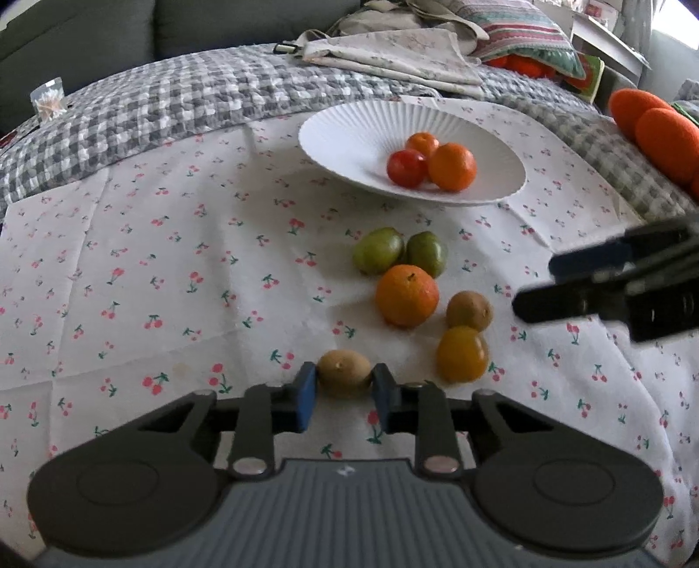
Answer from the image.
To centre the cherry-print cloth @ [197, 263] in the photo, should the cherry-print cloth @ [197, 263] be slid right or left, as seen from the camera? right
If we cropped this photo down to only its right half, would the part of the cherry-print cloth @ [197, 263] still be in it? no
